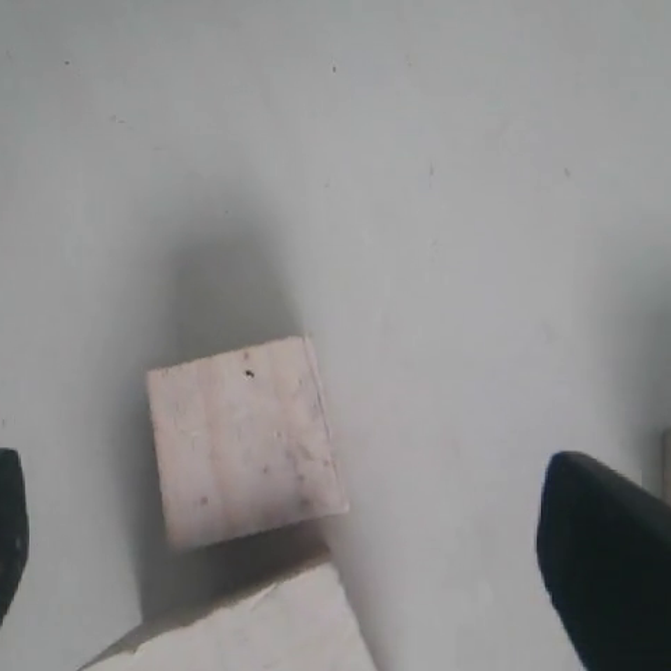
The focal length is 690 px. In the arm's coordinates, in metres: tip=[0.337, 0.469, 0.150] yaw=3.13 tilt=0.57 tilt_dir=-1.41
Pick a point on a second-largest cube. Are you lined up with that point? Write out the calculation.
Second-largest cube: at (243, 438)
Where the gripper would land: (307, 474)
Error right in the picture ≈ -0.022 m
Error up in the picture ≈ 0.012 m
Picture right, in the arm's axes = (cos(yaw), sin(yaw)) = (cos(3.13), sin(3.13)) = (-1.000, 0.012)
Picture up, in the arm's axes = (-sin(yaw), cos(yaw)) = (-0.012, -1.000)
Move = error right * picture right + error up * picture up = -0.022 * (-1.000, 0.012) + 0.012 * (-0.012, -1.000) = (0.022, -0.012) m
Goal = tip + move = (0.337, 0.469) + (0.022, -0.012) = (0.359, 0.457) m
Length of the move = sqrt(0.022^2 + (-0.012)^2) = 0.025 m
Lined up (within 0.02 m)? 0.025 >= 0.02, so no
